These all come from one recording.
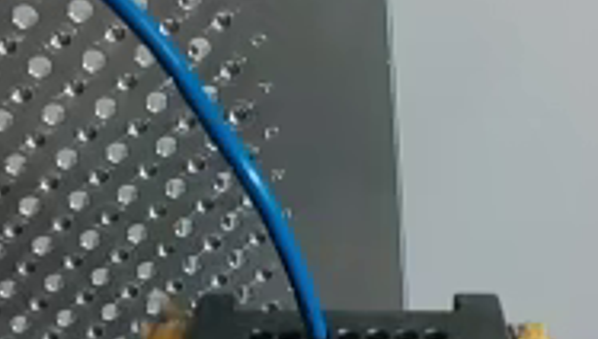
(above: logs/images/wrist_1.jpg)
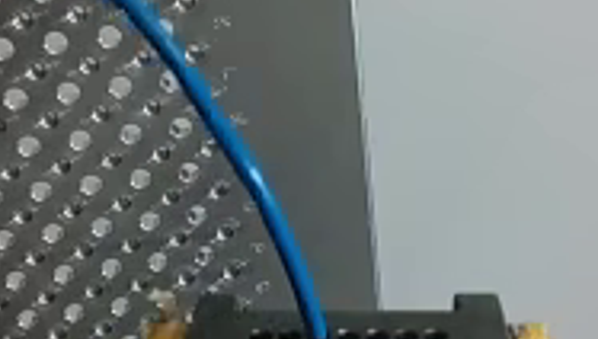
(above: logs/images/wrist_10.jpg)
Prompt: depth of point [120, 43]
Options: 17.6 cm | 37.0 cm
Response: 37.0 cm

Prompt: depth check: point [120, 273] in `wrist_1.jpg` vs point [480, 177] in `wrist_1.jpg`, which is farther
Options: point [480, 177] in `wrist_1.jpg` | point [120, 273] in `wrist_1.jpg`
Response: point [480, 177] in `wrist_1.jpg`

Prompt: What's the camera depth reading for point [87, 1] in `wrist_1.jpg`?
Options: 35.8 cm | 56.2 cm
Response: 35.8 cm

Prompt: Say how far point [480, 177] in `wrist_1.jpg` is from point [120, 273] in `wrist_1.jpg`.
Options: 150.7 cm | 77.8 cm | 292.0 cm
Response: 77.8 cm

